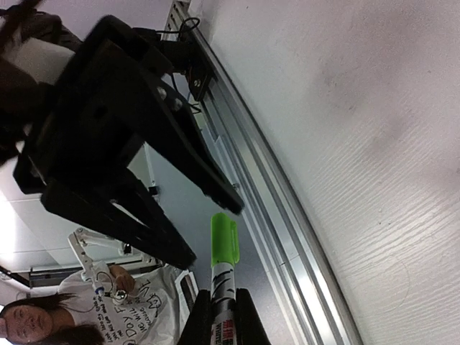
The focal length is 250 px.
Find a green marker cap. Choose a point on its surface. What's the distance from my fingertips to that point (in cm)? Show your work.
Where the fingertips would meet: pixel (230, 297), depth ≈ 9.4 cm
Green marker cap: pixel (224, 233), depth ≈ 12.8 cm
Forward = object depth − fingertip depth = 12.8 − 9.4 = 3.4 cm
Right of the fingertips ≈ -0.2 cm
Down from the fingertips ≈ -1.9 cm
Straight-line distance = √(forward² + right² + down²) = √(3.4² + (-0.2)² + (-1.9)²) = 3.9 cm
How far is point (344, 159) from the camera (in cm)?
20.4
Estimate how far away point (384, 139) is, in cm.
16.7
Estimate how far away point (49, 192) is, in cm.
9.4
